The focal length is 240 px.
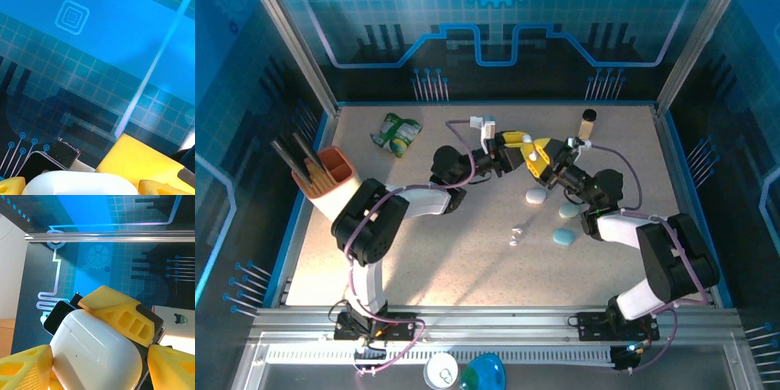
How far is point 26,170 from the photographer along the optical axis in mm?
182

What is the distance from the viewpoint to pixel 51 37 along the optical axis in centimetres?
62.8

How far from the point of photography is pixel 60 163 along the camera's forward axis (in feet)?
0.626

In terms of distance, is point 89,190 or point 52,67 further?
point 52,67

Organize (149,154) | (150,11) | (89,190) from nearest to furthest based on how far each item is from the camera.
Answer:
(89,190), (149,154), (150,11)

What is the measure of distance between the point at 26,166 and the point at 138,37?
51.5 centimetres

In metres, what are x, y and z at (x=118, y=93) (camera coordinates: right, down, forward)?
(0.054, -0.010, 0.631)

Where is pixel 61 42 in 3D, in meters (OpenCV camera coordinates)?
(-0.097, -0.144, 0.629)

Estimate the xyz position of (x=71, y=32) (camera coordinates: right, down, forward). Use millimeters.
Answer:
(-69, -172, 627)

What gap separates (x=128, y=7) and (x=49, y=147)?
424 millimetres

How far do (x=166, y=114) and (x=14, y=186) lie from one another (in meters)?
0.592

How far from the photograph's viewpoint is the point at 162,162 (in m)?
0.109

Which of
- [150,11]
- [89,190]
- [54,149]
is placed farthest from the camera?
[150,11]

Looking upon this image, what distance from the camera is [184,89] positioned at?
0.629 m

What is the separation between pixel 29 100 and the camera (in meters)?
0.635

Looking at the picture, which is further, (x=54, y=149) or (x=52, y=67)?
(x=52, y=67)

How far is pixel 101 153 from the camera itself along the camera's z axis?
63.5cm

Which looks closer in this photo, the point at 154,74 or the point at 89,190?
the point at 89,190

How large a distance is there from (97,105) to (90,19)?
223 mm

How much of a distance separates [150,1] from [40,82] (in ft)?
1.154

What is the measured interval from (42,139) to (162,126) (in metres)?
0.324

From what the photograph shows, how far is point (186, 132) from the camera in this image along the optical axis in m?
0.632

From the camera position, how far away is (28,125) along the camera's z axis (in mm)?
637
